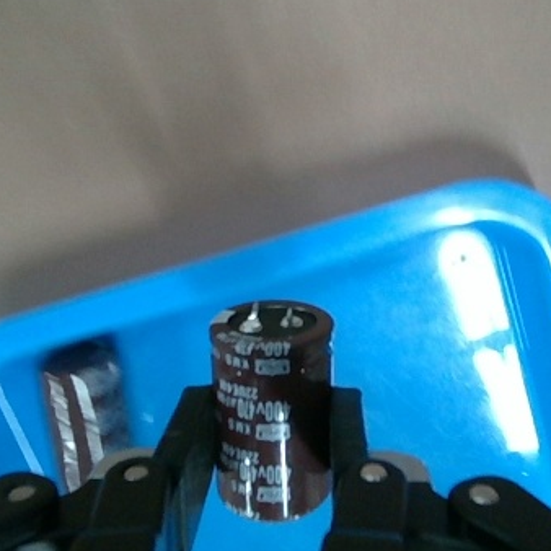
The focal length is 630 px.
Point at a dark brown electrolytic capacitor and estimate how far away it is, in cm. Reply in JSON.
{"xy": [269, 405], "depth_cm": 14.4}
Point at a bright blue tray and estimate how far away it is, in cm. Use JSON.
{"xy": [436, 331], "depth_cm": 25.2}
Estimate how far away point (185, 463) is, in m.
0.13
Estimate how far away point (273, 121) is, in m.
0.23
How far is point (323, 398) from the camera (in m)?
0.15
